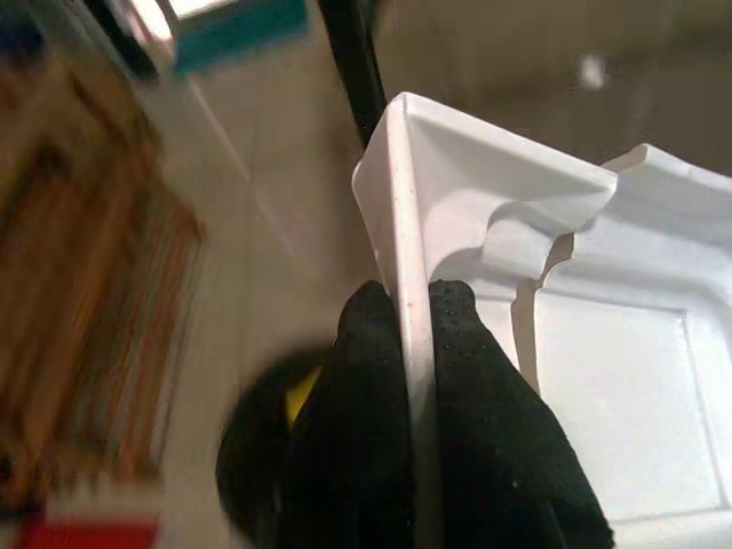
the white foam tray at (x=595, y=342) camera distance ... 0.146 m
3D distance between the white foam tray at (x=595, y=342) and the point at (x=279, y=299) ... 0.805 m
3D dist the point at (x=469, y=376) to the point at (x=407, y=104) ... 0.051 m
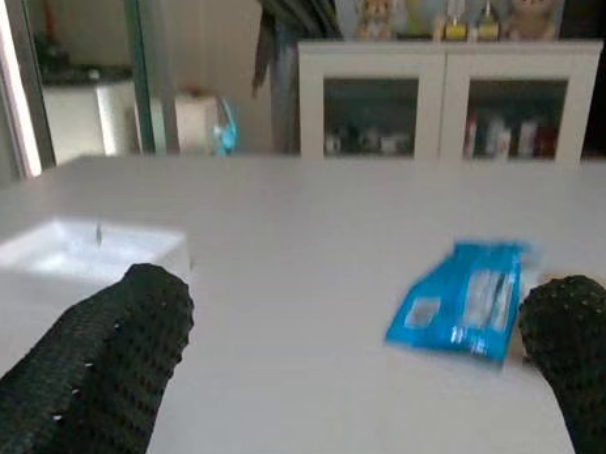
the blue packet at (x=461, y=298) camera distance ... 0.381 m
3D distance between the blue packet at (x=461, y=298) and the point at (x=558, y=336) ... 0.298 m
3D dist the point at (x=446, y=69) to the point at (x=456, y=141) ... 0.170 m
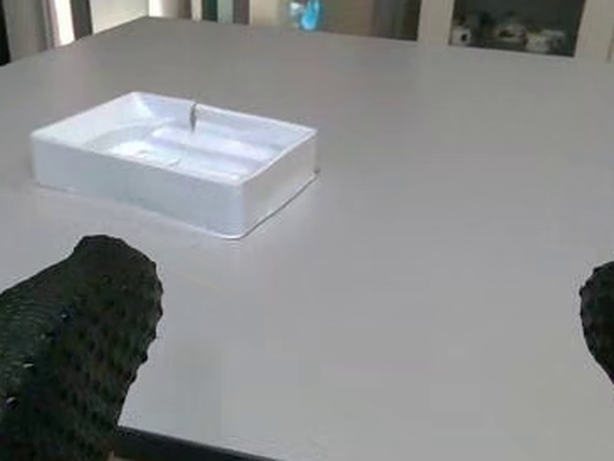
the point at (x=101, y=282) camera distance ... 0.086 m
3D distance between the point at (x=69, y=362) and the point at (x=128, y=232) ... 0.308 m
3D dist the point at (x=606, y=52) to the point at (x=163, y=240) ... 1.068 m
